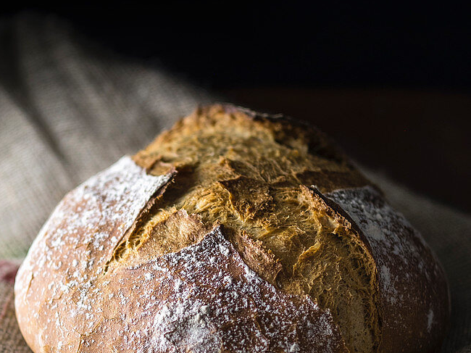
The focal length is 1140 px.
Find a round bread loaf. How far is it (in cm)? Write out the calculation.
Position in the image: (230, 280)
Opposite edges: (16, 284), (443, 277)
Apparent size = sqrt((443 - 16)**2 + (284 - 277)**2) = 427 px
True size ~ 21.5 cm
Distance from the camera = focal length * true size / apparent size = 1140 * 21.5 / 427 = 57.4 cm
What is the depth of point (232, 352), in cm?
54.4
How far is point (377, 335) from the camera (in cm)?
56.8
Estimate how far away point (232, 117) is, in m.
0.668
